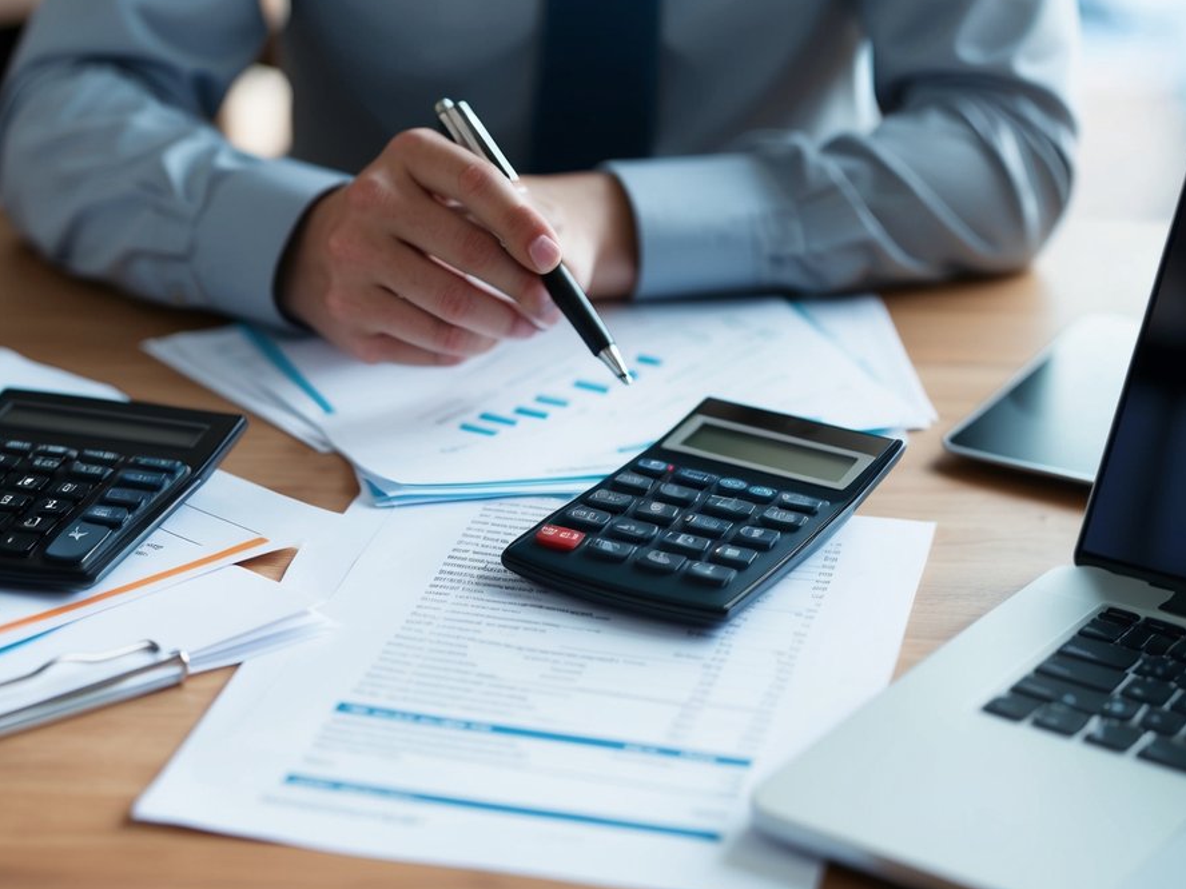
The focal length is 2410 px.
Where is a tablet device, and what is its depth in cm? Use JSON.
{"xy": [1055, 403], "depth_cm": 99.1}
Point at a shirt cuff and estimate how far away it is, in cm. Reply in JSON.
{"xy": [254, 235], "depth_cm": 107.1}
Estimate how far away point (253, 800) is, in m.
0.733
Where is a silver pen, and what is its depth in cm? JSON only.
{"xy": [561, 274], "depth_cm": 96.3}
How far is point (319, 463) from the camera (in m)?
0.943
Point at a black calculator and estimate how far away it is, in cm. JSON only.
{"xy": [707, 514], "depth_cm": 85.1}
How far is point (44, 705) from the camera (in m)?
0.766
